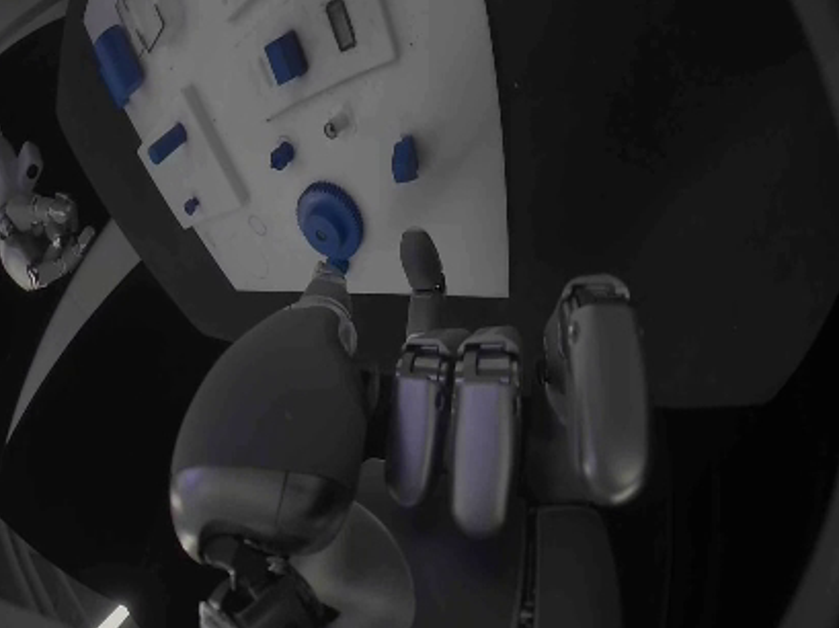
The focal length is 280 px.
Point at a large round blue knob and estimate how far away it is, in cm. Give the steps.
Pixel: (329, 218)
Edge pixels: (309, 242), (351, 200)
Span in the image = sqrt((351 - 309)^2 + (242 - 200)^2) = 59 px
Physical span: about 4.9 cm
Depth = focal length * physical span / span in the image = 280 * 4.9 / 59 = 23.3 cm
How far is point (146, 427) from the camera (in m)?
0.99
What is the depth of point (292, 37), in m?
0.13
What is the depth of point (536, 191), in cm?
16.2
